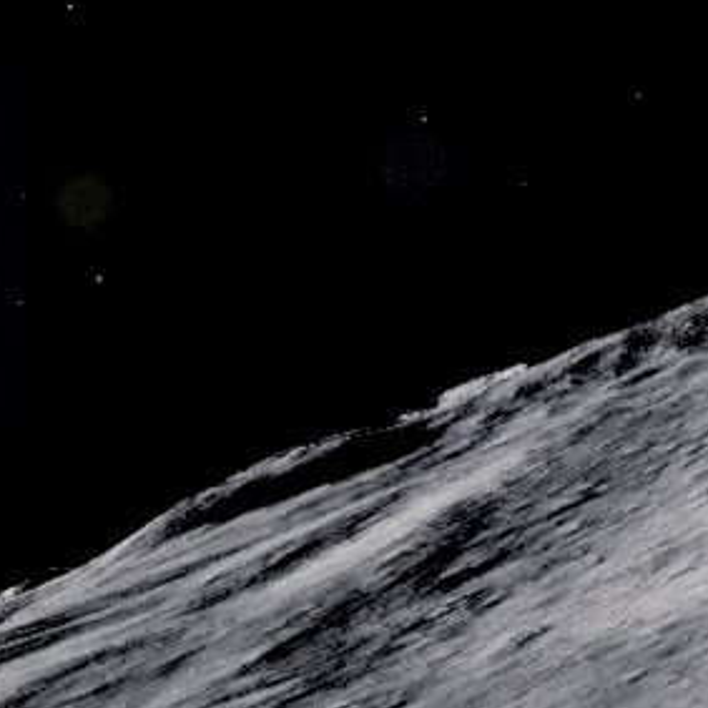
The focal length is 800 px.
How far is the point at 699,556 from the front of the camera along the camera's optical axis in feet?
74.5

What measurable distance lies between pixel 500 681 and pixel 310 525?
4821 centimetres

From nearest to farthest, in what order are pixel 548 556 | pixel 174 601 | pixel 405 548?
pixel 548 556 < pixel 405 548 < pixel 174 601

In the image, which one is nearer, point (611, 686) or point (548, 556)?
point (611, 686)

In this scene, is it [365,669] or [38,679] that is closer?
[365,669]

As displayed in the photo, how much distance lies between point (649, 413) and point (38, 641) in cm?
4090

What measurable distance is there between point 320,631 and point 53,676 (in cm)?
1518

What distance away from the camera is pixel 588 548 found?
2755cm

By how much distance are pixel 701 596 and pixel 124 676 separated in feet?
70.7

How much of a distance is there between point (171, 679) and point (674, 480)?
18.7m

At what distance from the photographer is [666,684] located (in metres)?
15.1

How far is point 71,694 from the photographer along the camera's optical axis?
1256 inches

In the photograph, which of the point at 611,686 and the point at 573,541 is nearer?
the point at 611,686

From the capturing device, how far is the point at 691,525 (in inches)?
1018

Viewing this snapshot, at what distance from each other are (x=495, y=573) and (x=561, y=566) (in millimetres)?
2588

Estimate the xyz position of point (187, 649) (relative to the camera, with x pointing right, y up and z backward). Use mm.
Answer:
(-6891, -11169, -33731)

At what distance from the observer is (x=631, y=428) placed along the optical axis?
150ft

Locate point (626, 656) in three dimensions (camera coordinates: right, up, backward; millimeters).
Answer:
(4679, -5219, -17100)

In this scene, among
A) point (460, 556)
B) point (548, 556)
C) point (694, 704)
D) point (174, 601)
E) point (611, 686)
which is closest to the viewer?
point (694, 704)

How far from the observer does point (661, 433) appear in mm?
40651

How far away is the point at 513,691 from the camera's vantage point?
17332 millimetres

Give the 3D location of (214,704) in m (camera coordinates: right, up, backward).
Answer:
(-4.18, -9.44, -24.47)

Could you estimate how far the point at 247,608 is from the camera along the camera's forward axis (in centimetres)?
3909
